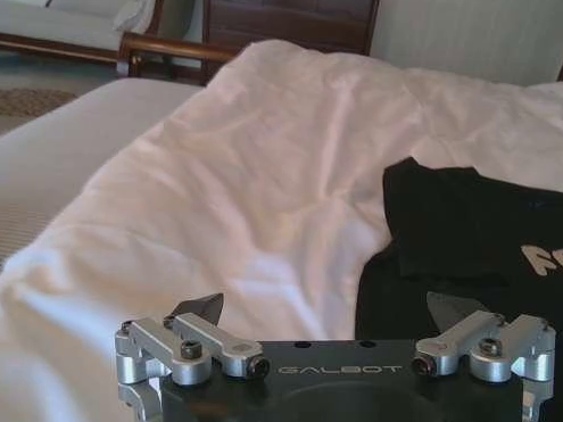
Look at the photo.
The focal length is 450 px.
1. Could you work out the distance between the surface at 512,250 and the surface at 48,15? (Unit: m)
Around 3.47 meters.
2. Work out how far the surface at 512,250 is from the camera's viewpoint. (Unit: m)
0.47 meters or so.
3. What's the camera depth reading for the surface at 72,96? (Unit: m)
Estimated at 2.79 meters.
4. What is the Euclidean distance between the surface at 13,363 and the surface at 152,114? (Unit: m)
Approximately 1.12 meters.
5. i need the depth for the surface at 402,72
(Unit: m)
The surface at 402,72 sits about 1.44 meters away.
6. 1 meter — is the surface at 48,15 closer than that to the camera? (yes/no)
No
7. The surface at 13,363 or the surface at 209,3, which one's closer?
The surface at 13,363 is closer.
